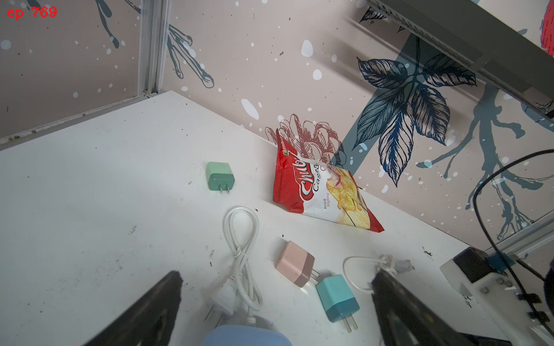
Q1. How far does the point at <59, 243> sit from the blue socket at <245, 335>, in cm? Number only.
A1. 20.8

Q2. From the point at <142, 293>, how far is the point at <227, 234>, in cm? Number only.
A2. 11.4

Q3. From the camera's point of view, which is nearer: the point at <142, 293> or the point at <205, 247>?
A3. point at <142, 293>

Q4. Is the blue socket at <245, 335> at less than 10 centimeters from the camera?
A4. no

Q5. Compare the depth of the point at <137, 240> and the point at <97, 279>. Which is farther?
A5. point at <137, 240>

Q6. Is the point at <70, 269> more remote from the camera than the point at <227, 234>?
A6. no

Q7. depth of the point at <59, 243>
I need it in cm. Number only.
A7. 19.9

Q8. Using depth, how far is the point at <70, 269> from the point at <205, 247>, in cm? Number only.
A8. 12.8

